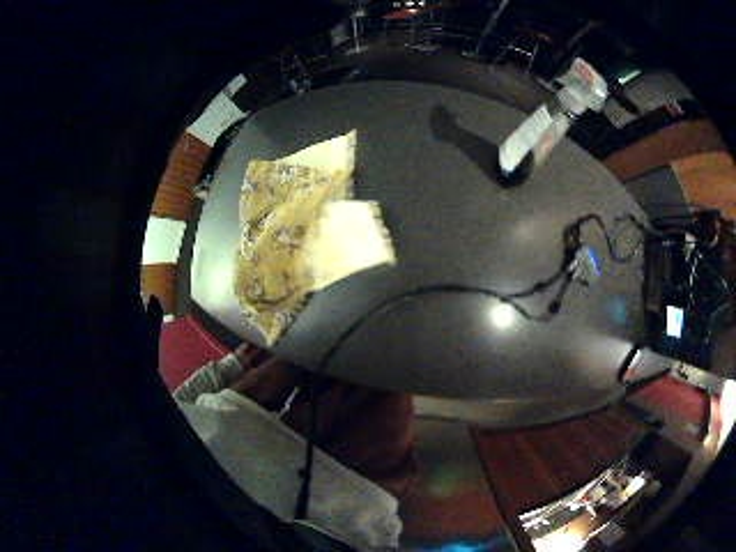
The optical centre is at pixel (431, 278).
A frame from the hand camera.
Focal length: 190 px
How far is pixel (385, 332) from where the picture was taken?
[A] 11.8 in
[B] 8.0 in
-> [A]
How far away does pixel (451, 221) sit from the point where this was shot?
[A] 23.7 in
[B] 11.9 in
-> [B]
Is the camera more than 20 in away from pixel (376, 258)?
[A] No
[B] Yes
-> [A]
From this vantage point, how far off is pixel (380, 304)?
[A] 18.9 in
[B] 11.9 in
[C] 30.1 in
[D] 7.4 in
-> [B]
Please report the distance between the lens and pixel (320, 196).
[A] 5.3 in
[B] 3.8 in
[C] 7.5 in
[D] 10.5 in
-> [D]
